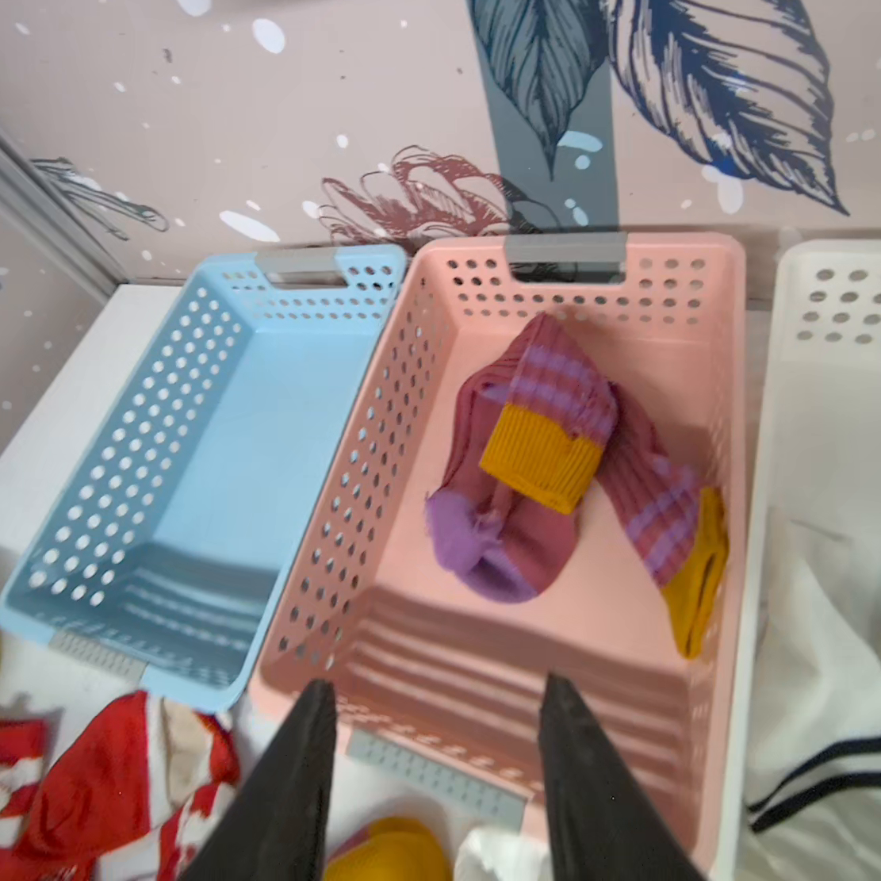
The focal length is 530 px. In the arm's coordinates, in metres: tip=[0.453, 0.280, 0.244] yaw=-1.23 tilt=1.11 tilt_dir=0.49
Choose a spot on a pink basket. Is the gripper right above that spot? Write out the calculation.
Pink basket: pixel (438, 660)
Where the gripper would land: (563, 775)
Offset right in the image ~ -0.067 m
Offset up in the image ~ 0.054 m
Image right, in the arm's axes = (cos(yaw), sin(yaw)) = (cos(-1.23), sin(-1.23)) = (0.334, -0.942)
Image up, in the arm's axes = (-sin(yaw), cos(yaw)) = (0.942, 0.334)
Move = offset right * image right + offset up * image up = -0.067 * (0.334, -0.942) + 0.054 * (0.942, 0.334) = (0.028, 0.081) m
Target = tip + move = (0.453, 0.280) + (0.028, 0.081) = (0.481, 0.361) m
Length of the move = sqrt(0.028**2 + 0.081**2) = 0.086 m
Lined up (within 0.02 m)? 0.086 >= 0.02, so no
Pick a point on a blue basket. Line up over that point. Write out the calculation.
Blue basket: pixel (147, 581)
Where the gripper would land: (563, 775)
Offset right in the image ~ -0.305 m
Offset up in the image ~ 0.120 m
Image right, in the arm's axes = (cos(yaw), sin(yaw)) = (cos(-1.23), sin(-1.23)) = (0.334, -0.942)
Image up, in the arm's axes = (-sin(yaw), cos(yaw)) = (0.942, 0.334)
Move = offset right * image right + offset up * image up = -0.305 * (0.334, -0.942) + 0.120 * (0.942, 0.334) = (0.011, 0.327) m
Target = tip + move = (0.453, 0.280) + (0.011, 0.327) = (0.464, 0.607) m
Length of the move = sqrt(0.011**2 + 0.327**2) = 0.327 m
Lined up before moving (within 0.02 m)? 0.327 >= 0.02, so no
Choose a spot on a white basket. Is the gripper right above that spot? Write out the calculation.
White basket: pixel (834, 479)
Where the gripper would land: (563, 775)
Offset right in the image ~ 0.168 m
Offset up in the image ~ 0.130 m
Image right, in the arm's axes = (cos(yaw), sin(yaw)) = (cos(-1.23), sin(-1.23)) = (0.334, -0.942)
Image up, in the arm's axes = (-sin(yaw), cos(yaw)) = (0.942, 0.334)
Move = offset right * image right + offset up * image up = 0.168 * (0.334, -0.942) + 0.130 * (0.942, 0.334) = (0.179, -0.115) m
Target = tip + move = (0.453, 0.280) + (0.179, -0.115) = (0.632, 0.165) m
Length of the move = sqrt(0.179**2 + (-0.115)**2) = 0.213 m
Lined up (within 0.02 m)? 0.213 >= 0.02, so no
